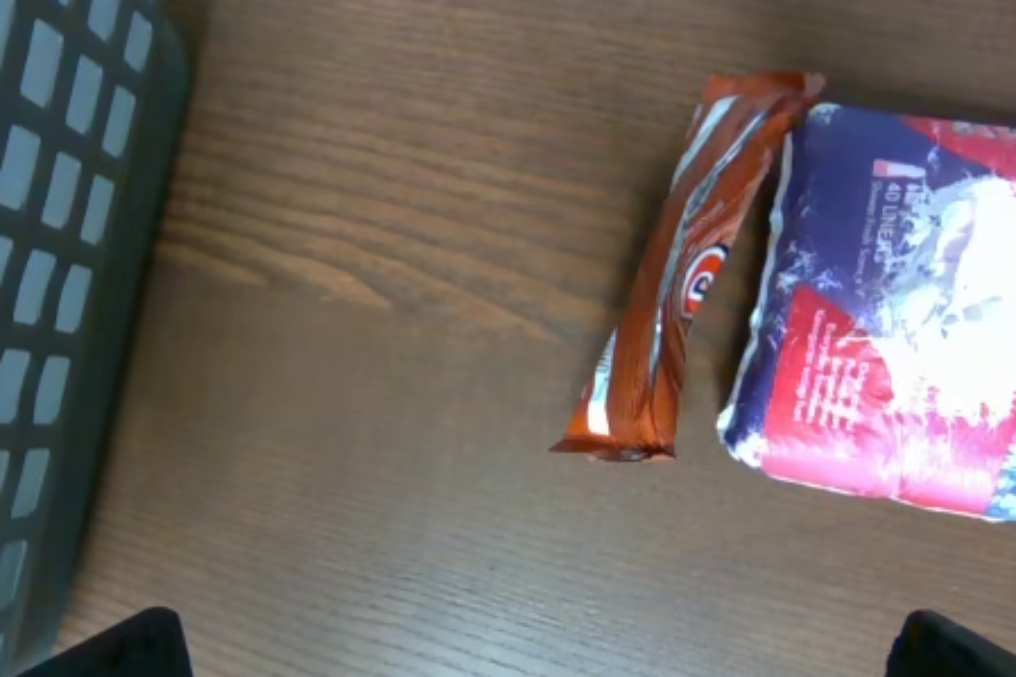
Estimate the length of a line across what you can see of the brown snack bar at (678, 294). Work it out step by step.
True size ≈ 17.1 cm
Endpoints: (610, 459), (772, 73)
Size in pixels = √((772 − 610)² + (459 − 73)²) = 419 px
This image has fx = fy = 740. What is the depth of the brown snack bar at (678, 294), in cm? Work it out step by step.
Depth = focal length × true size ÷ size in pixels = 740 × 17.1 ÷ 419 = 30.2 cm
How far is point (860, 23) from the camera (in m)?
0.315
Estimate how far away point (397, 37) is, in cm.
34.1
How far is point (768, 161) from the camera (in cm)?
28.3
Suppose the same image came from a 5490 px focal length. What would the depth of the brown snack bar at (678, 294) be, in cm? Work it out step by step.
Depth = focal length × true size ÷ size in pixels = 5490 × 17.1 ÷ 419 = 224.1 cm
